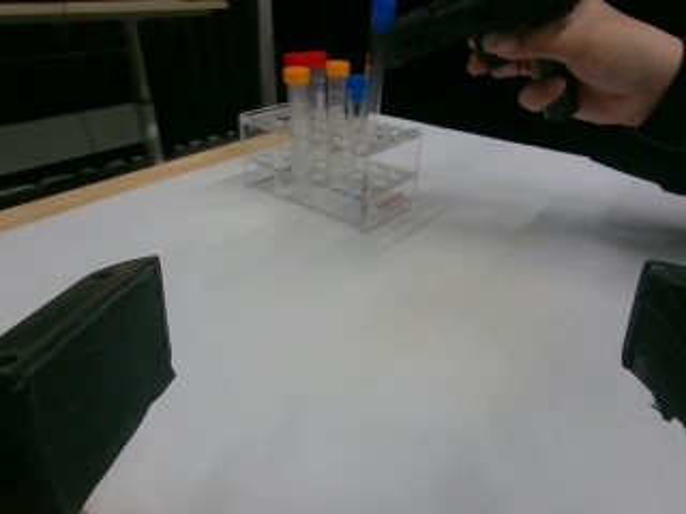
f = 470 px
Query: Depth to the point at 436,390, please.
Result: The camera is 24.5 cm from the point at 436,390.
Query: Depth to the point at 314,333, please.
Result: The camera is 28.6 cm from the point at 314,333.
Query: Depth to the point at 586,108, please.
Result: The camera is 34.8 cm from the point at 586,108.
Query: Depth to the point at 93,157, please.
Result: The camera is 210.4 cm from the point at 93,157.
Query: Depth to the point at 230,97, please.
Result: The camera is 256.3 cm from the point at 230,97.
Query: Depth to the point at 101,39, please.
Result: The camera is 188.7 cm from the point at 101,39.
